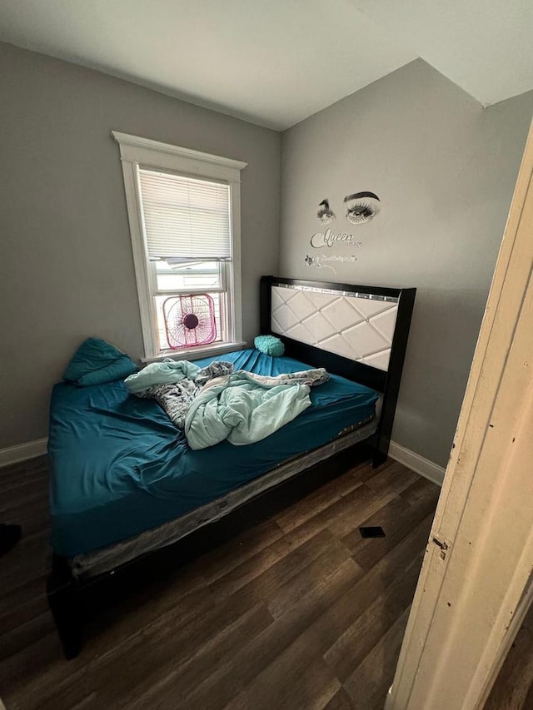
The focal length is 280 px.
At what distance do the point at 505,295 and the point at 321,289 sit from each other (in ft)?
6.69

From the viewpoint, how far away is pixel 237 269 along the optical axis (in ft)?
9.50

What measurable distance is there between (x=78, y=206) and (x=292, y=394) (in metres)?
2.08

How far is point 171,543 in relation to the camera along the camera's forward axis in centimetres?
134

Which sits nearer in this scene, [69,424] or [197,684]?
[197,684]

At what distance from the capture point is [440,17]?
1115 mm

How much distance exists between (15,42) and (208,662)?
3.43 m

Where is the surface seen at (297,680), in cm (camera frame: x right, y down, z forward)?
(12, 126, 110)

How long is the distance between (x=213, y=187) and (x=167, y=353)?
62.7 inches

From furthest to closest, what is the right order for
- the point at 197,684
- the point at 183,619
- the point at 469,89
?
the point at 469,89
the point at 183,619
the point at 197,684

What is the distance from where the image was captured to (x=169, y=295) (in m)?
2.66

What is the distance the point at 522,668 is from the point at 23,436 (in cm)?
319

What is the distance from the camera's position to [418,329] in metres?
2.08

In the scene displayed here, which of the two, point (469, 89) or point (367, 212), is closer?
point (469, 89)

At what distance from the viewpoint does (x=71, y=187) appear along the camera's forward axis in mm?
2059

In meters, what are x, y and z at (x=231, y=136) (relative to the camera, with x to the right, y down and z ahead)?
(-0.32, -1.97, 2.57)

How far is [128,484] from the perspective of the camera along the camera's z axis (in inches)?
48.4

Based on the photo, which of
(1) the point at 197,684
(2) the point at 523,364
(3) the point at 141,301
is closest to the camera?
(2) the point at 523,364

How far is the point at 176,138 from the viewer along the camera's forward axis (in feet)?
7.64

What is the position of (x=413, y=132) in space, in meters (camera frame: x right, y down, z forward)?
(0.99, -1.49, 1.91)

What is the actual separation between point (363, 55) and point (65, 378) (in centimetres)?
306

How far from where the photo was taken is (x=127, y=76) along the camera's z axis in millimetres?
2035

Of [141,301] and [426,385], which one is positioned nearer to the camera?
[426,385]
